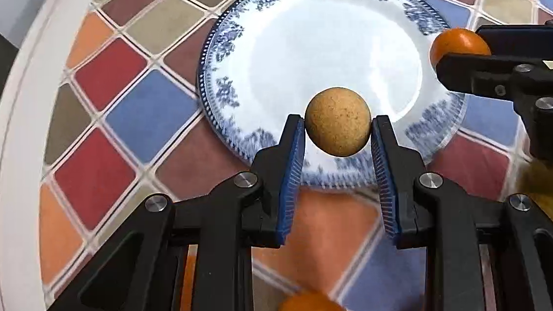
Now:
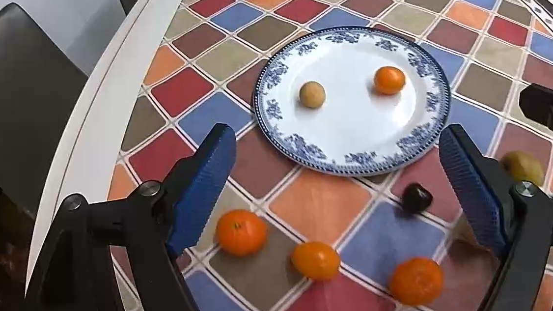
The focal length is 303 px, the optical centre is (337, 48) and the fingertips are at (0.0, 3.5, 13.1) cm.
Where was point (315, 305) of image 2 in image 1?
out of view
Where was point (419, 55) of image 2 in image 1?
[418, 6]
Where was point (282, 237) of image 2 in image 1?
[259, 285]
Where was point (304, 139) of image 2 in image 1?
[273, 137]
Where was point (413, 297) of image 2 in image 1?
out of view
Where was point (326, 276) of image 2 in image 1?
out of view
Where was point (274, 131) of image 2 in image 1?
[229, 126]
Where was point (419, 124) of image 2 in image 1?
[432, 103]
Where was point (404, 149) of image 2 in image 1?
[417, 142]
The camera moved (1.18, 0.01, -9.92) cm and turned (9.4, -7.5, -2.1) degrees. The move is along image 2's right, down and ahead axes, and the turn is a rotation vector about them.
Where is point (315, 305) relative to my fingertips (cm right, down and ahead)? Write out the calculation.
Match in image 1: out of view, so can't triangulate
Depth by eye ≈ 16.7 cm
Right of the camera ≈ -1.6 cm
Down from the camera ≈ 19.5 cm
From the fingertips = (right, down, depth) - fingertips = (-1.6, 19.5, 16.7) - (0.0, 3.5, 13.1) = (-1.6, 16.0, 3.6) cm
Between the fingers? no
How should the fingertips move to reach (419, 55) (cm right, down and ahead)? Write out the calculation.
Match in image 1: (418, 6)
Lens distortion: small
Corrected for the turn = (418, 6) rotated by (-9.4, 7.5, 2.1) degrees = (462, 59)
Disparity in x = 462 - 419 = 43 px
Pixels from centre = 462 - 337 = 125 px
Depth = (focal length · move right - pixels from centre · move ahead) / disparity = (303 · 1.18 - 125 · (-9.92)) / 43 = (357.54 - (-1240)) / 43 = 1597.54 / 43 = 37.2 cm
Right of the camera ≈ 10.4 cm
Down from the camera ≈ 1.0 cm
From the fingertips = (right, down, depth) - fingertips = (10.4, 1.0, 37.2) - (0.0, 3.5, 13.1) = (10.4, -2.5, 24.1) cm
Between the fingers? no
